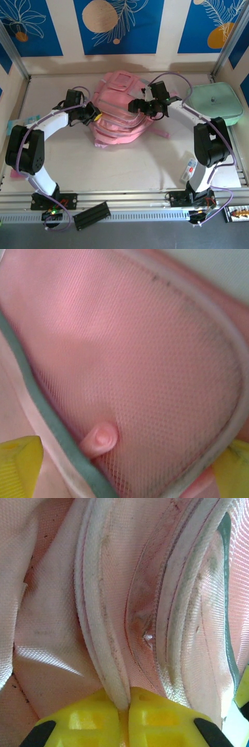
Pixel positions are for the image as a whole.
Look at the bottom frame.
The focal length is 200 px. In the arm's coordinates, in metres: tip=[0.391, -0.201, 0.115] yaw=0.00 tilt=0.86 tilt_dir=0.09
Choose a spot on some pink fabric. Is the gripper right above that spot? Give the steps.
Pink fabric: at (59, 602)
Spot straight below the gripper: (79, 670)
Error right in the image ≈ -0.010 m
Error up in the image ≈ 0.043 m
Image right, in the arm's axes = (cos(yaw), sin(yaw)) = (cos(0.00), sin(0.00)) = (1.000, 0.000)
Image up, in the arm's axes = (-sin(yaw), cos(yaw)) = (0.000, 1.000)
Move = error right · image right + error up · image up = -0.010 · (1.000, 0.000) + 0.043 · (0.000, 1.000) = (-0.010, 0.043) m
Target = tip + move = (0.391, -0.201) + (-0.010, 0.043) = (0.381, -0.158) m
Distance to move = √((-0.010)² + 0.043²) = 0.044 m
Lined up (within 0.02 m)? 0.044 ≥ 0.02, so no
